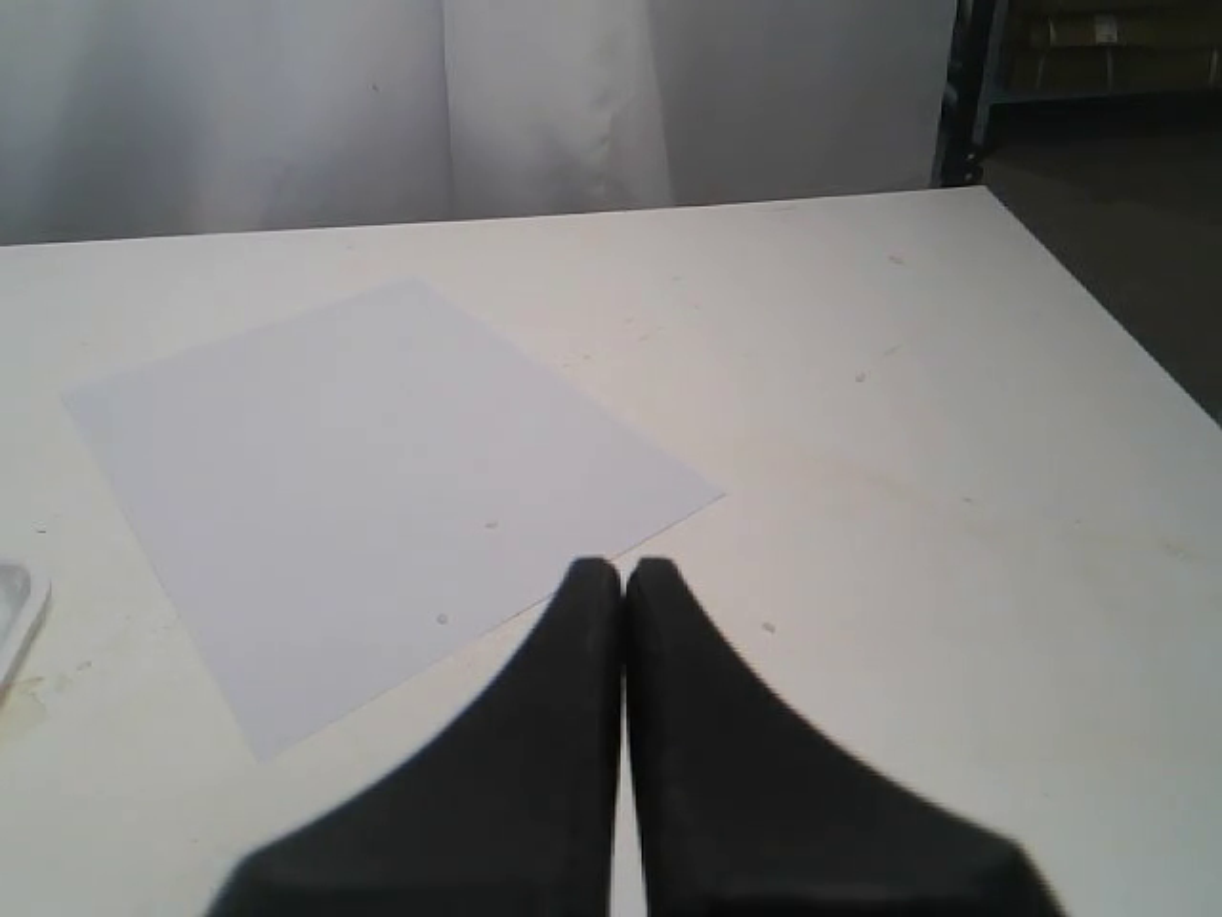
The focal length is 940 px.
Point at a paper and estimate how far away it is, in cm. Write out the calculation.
Position in the image: (354, 482)
Edge pixels: (160, 580), (543, 369)
Span in the image = sqrt((543 - 160)^2 + (580 - 369)^2) = 437 px
Real span ≈ 20.7 cm
Depth = focal length * real span / span in the image = 940 * 20.7 / 437 = 44.5 cm
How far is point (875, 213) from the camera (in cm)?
65.5
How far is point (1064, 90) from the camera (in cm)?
251.3
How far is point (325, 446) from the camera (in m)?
0.447
